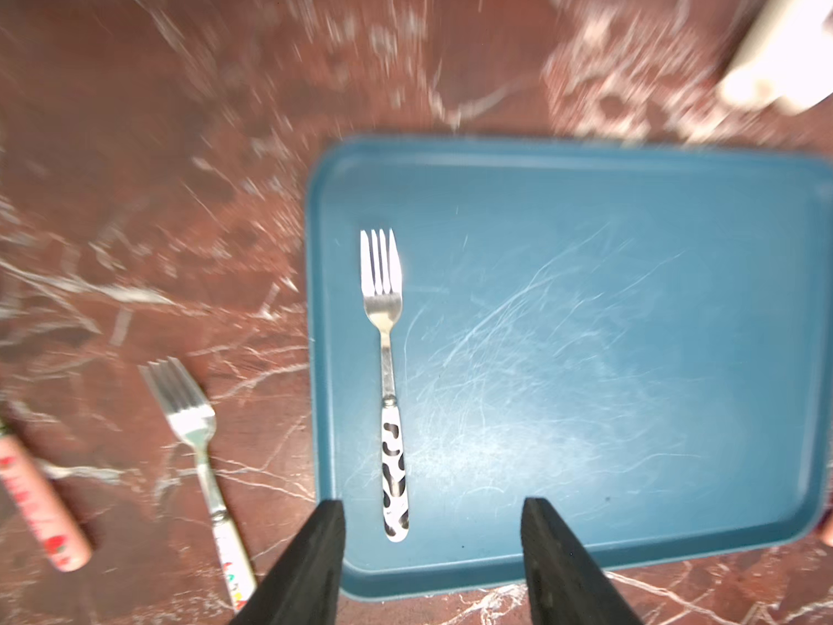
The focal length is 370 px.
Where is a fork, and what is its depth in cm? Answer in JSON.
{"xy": [379, 257], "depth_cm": 22.2}
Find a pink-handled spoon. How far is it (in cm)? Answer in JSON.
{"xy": [66, 543], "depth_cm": 21.0}
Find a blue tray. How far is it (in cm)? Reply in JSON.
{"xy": [618, 331], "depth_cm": 25.4}
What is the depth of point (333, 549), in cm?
8.5
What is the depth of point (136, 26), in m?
0.202
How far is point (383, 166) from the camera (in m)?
0.224
